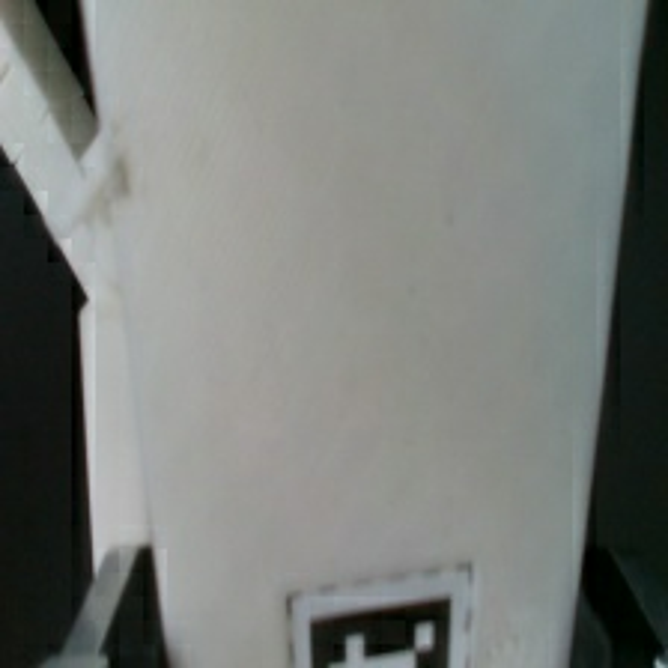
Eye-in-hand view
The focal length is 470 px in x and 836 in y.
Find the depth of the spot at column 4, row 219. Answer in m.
0.194 m

